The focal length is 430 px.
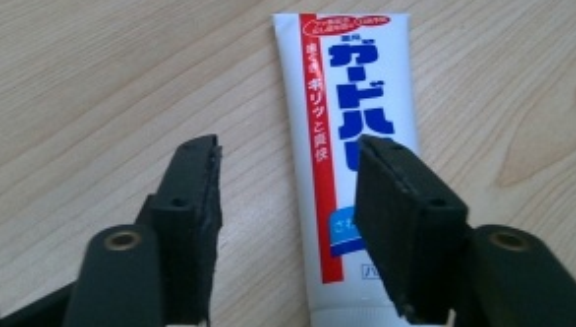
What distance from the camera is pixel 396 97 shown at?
17.0 cm

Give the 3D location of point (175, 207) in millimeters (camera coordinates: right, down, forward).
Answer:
(-20, 8, 73)

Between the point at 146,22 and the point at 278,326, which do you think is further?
the point at 146,22

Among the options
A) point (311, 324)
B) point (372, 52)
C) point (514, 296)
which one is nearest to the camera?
point (514, 296)

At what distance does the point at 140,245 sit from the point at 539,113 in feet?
0.615

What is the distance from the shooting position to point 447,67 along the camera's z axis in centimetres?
19.9

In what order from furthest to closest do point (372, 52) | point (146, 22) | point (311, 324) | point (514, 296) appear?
point (146, 22)
point (372, 52)
point (311, 324)
point (514, 296)

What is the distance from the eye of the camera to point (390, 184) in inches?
3.37

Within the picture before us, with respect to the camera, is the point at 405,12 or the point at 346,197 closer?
the point at 346,197

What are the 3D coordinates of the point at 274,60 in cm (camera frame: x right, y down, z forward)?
(-0.7, -4.7, 19.3)

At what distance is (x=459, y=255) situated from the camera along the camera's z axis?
78mm

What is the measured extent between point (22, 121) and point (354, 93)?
0.460 feet

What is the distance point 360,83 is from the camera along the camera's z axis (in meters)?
0.168

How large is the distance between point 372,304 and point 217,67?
116 millimetres

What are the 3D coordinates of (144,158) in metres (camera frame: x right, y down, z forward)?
(-0.060, -0.002, 0.172)

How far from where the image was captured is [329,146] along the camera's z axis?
0.161 m

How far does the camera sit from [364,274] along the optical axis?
0.150 meters

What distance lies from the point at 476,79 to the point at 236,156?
4.45 inches

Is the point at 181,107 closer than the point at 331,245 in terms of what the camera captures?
No

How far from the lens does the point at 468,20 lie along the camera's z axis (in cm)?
21.0

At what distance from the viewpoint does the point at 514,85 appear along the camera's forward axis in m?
0.199

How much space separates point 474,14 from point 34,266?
0.732 ft

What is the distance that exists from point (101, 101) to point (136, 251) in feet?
0.436
